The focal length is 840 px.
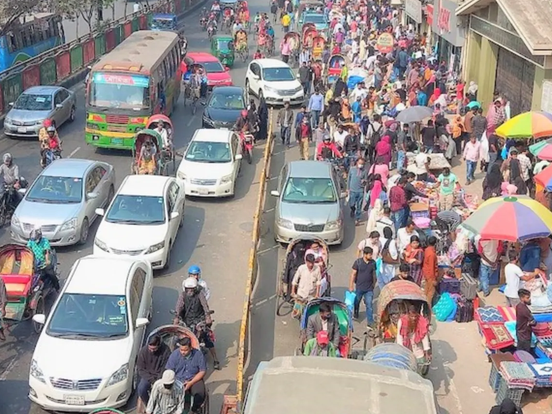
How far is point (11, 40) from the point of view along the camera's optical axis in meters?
34.1

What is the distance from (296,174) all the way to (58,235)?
4.97 metres

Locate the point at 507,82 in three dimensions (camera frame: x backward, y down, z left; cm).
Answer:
(-2636, -388, -713)

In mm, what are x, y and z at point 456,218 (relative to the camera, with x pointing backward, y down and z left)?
(-16167, 216, -3411)

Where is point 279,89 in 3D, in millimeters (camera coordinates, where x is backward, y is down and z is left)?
(-28366, -3972, -90)

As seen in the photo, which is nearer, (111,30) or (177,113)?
(177,113)

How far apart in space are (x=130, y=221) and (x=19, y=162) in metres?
8.50

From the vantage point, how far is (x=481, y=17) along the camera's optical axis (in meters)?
27.7

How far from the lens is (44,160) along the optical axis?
21.1 m

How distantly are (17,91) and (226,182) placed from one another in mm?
12641

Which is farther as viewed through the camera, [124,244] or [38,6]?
[38,6]

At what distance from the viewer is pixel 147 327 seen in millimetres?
13101

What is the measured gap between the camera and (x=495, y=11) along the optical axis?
26064 millimetres

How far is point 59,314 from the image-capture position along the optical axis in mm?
11510

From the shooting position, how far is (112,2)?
47.6m

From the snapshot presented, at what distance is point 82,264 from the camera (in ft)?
40.8

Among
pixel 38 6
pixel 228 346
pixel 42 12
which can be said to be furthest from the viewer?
pixel 42 12

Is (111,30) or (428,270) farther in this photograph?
(111,30)

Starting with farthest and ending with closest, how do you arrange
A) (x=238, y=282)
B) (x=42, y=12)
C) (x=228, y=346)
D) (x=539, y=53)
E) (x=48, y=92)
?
1. (x=42, y=12)
2. (x=48, y=92)
3. (x=539, y=53)
4. (x=238, y=282)
5. (x=228, y=346)

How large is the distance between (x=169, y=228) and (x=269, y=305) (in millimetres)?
2758

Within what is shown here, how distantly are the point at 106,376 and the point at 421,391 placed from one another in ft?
15.8

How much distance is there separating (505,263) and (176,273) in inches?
234

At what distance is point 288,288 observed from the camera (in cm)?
1356
